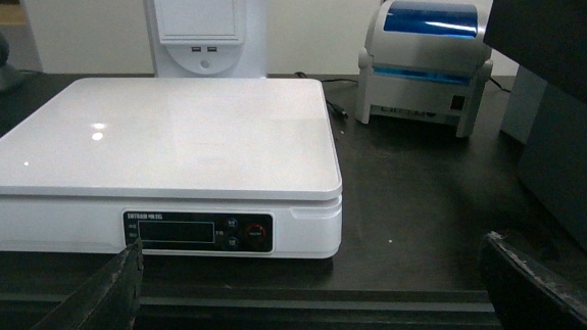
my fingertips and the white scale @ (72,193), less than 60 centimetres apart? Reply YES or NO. YES.
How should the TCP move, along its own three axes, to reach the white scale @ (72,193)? Left 18.2 centimetres, then down 13.3 centimetres, then forward 21.8 centimetres.
